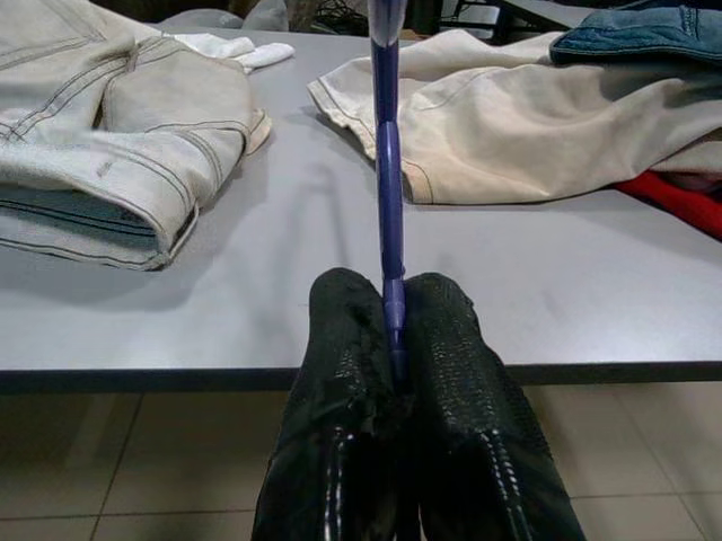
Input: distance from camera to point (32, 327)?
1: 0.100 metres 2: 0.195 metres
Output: 2
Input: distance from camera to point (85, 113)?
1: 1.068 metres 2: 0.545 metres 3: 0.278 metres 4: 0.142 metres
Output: 3
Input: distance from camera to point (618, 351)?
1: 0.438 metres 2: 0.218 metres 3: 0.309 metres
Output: 2
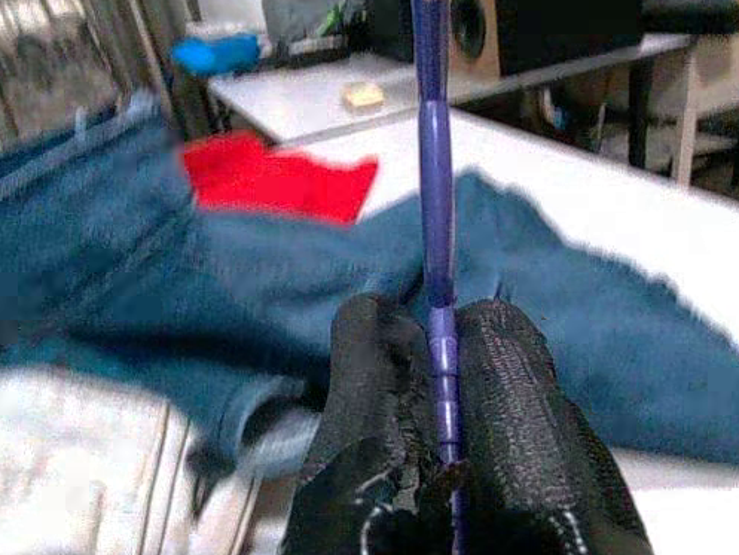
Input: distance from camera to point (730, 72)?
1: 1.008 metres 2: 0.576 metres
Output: 1
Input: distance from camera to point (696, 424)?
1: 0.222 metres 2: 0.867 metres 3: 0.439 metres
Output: 1
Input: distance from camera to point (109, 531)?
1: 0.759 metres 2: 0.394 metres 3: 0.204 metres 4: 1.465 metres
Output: 3
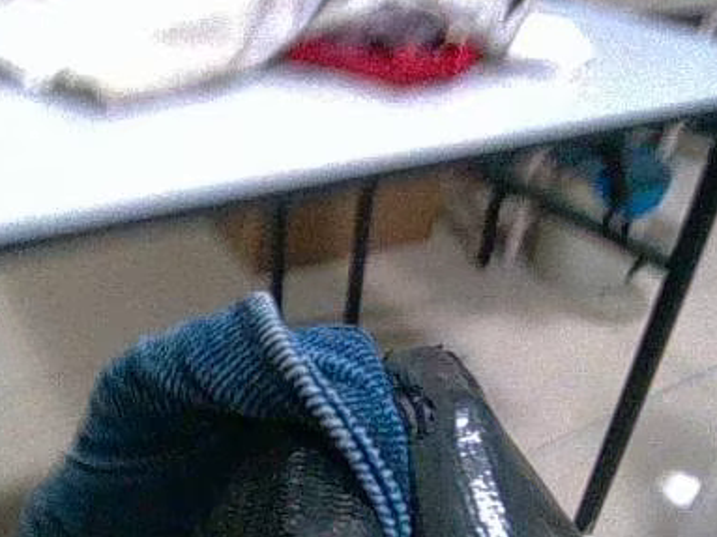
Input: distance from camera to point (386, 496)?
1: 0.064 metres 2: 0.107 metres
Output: 1
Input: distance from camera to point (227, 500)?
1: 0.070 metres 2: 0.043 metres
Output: 1
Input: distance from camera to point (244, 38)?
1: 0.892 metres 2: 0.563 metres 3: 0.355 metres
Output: 2
